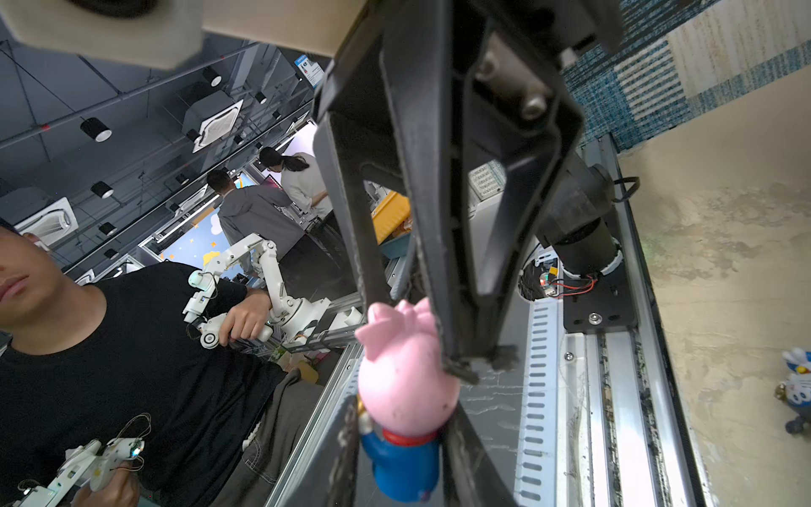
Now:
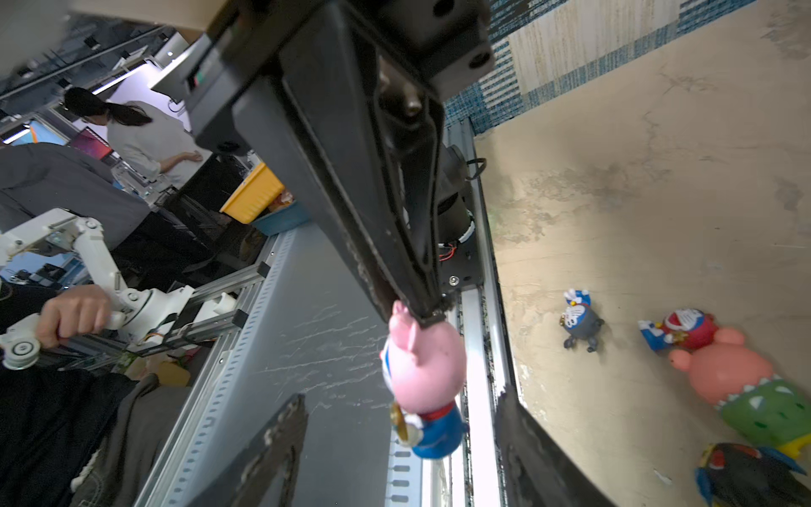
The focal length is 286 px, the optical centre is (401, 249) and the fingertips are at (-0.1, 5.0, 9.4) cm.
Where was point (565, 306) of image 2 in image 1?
[786, 371]
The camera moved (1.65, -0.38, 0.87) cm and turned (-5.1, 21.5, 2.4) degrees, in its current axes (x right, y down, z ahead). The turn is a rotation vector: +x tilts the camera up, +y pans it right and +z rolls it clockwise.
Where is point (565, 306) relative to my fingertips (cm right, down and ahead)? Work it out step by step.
Same point in image 1: (786, 371)
Lens distortion: small
Without the rotation = (786, 371) rotated by (5.1, -21.5, -2.4) degrees = (576, 302)
Parallax in x = 576 − 565 = 11 px
Pixels from centre = 576 − 401 = 175 px
Depth = (focal length × move right − pixels from centre × move ahead) ÷ parallax = (286 × 1.65 − 175 × 0.87) ÷ 11 = (471.9 − 152.25) ÷ 11 = 319.65 ÷ 11 = 29.1 cm
Right of the camera ≈ 16.8 cm
Down from the camera ≈ 5.4 cm
From the fingertips = (right, down, depth) − fingertips = (16.8, 5.4, 29.1) − (-0.1, 5.0, 9.4) = (16.9, 0.4, 19.7) cm
If I closed now, would that point be between the fingertips? no
